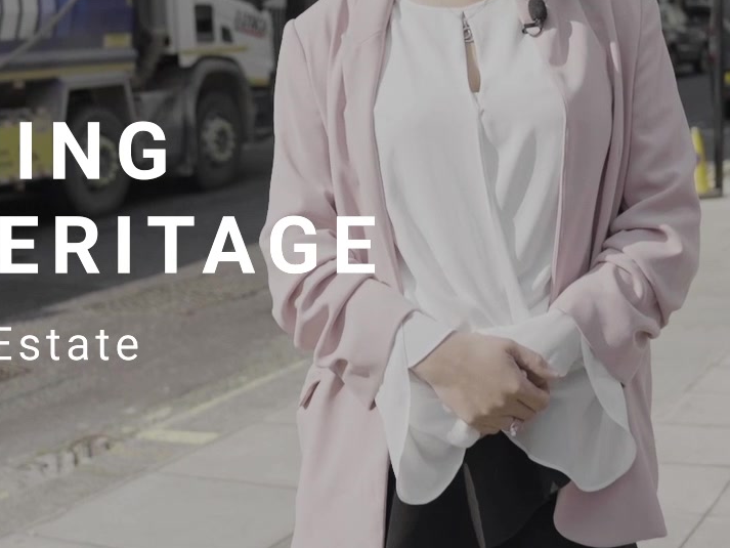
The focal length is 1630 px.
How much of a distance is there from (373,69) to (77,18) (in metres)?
11.2

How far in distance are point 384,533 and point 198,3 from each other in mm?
12783

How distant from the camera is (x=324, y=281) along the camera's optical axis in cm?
229

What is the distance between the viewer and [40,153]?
41.5 ft

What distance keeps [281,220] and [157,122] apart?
12052 millimetres

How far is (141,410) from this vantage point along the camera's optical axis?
7.25 metres

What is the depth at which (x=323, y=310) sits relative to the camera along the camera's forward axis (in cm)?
228

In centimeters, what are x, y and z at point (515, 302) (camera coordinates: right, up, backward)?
(21, -4, -223)

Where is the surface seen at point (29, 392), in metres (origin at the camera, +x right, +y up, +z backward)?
(-1.55, -0.54, -7.61)

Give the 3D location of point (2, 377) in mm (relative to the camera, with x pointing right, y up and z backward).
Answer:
(-1741, -493, -7916)

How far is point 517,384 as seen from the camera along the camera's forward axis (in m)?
2.14

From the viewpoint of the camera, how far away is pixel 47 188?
13.7 meters

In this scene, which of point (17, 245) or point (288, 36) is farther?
point (17, 245)

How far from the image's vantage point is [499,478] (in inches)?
89.5

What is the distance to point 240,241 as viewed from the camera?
11962 millimetres

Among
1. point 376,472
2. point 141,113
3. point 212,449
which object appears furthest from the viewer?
point 141,113

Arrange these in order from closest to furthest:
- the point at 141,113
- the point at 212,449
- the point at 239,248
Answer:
the point at 212,449
the point at 239,248
the point at 141,113

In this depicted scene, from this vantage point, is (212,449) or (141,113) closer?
(212,449)

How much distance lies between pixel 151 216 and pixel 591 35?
448 inches

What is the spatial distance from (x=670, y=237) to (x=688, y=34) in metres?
32.2

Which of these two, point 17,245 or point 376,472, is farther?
point 17,245

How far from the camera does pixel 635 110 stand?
235 centimetres

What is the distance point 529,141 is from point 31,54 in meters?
10.9
